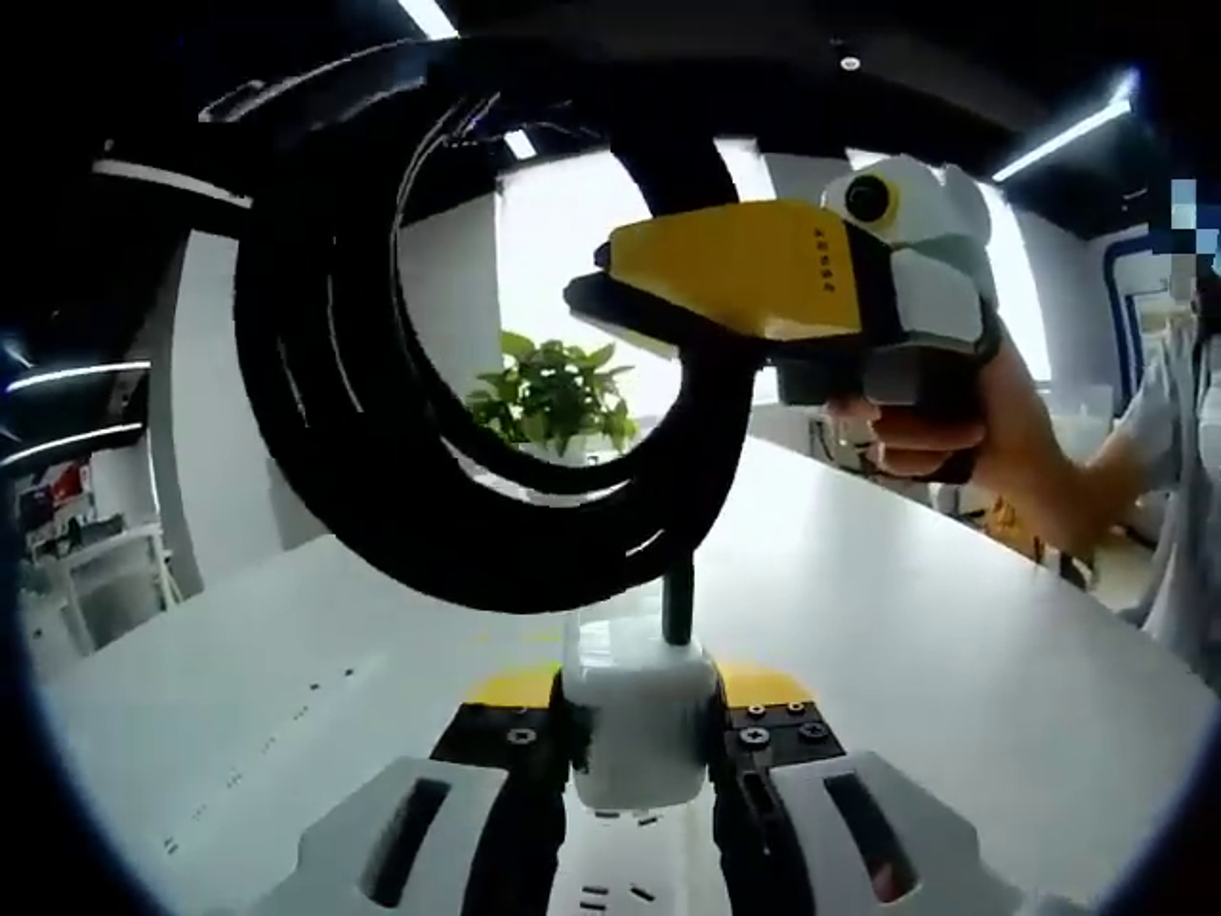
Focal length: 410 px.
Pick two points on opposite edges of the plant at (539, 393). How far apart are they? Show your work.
Actual size ≈ 31.1 cm
Opposite edges: (481, 387), (625, 404)
Size in pixels = √((625 - 481)² + (404 - 387)²) = 145 px
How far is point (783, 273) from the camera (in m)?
0.062
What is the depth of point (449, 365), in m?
2.143
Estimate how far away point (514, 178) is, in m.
2.003
